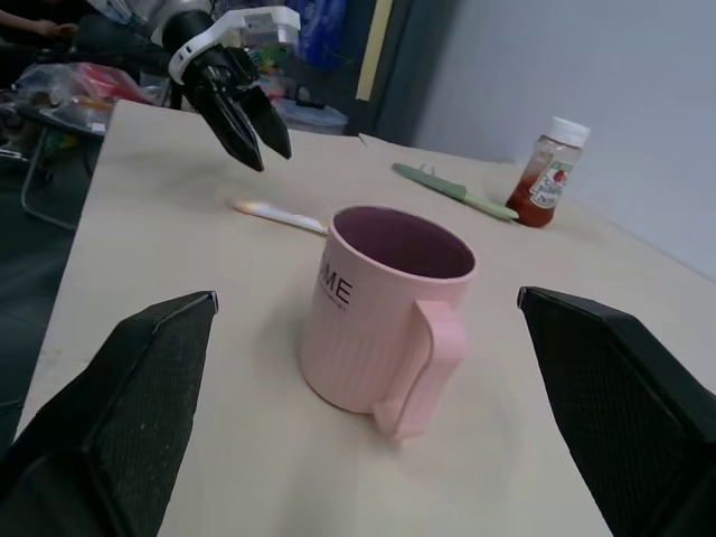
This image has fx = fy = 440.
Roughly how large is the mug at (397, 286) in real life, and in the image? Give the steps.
True span ≈ 11.7 cm
Endpoints: (365, 414), (415, 215)
Span in the image = √((415 - 365)² + (414 - 215)²) = 205 px
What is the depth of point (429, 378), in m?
0.20
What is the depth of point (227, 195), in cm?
44.9
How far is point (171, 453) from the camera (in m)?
0.07
